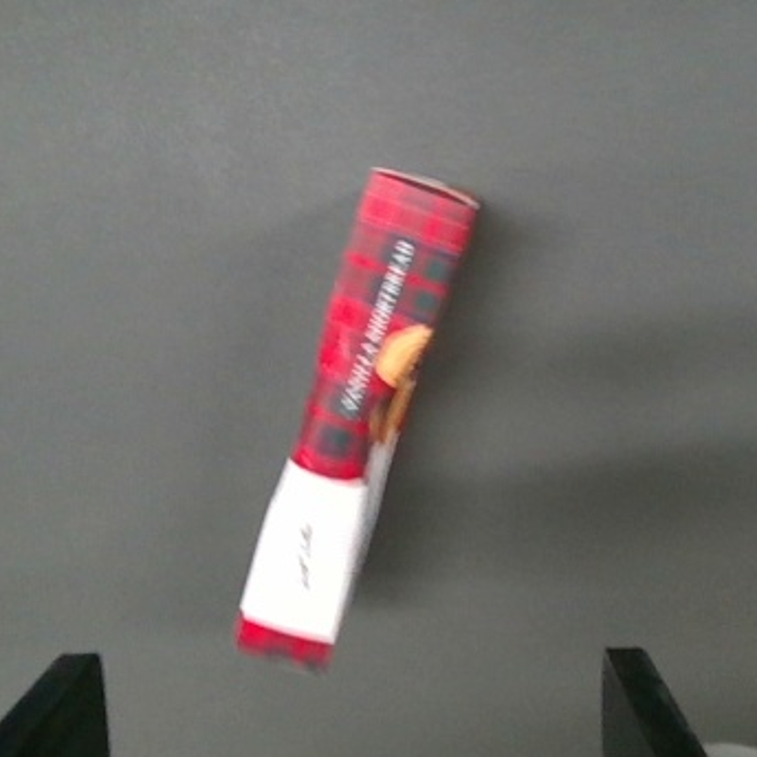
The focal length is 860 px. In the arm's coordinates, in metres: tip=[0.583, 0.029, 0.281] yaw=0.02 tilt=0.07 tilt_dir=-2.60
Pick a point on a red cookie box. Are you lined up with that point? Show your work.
Red cookie box: pixel (375, 372)
Where the gripper would land: (416, 377)
Gap right in the image ≈ -0.011 m
Gap up in the image ≈ 0.022 m
Image right, in the arm's axes = (cos(yaw), sin(yaw)) = (cos(0.02), sin(0.02)) = (1.000, 0.020)
Image up, in the arm's axes = (-sin(yaw), cos(yaw)) = (-0.020, 1.000)
Move = gap right × image right + gap up × image up = -0.011 × (1.000, 0.020) + 0.022 × (-0.020, 1.000) = (-0.011, 0.022) m
New position = tip + move = (0.583, 0.029) + (-0.011, 0.022) = (0.572, 0.051) m
Distance to move = √((-0.011)² + 0.022²) = 0.025 m
Lined up (within 0.02 m)? 0.025 ≥ 0.02, so no
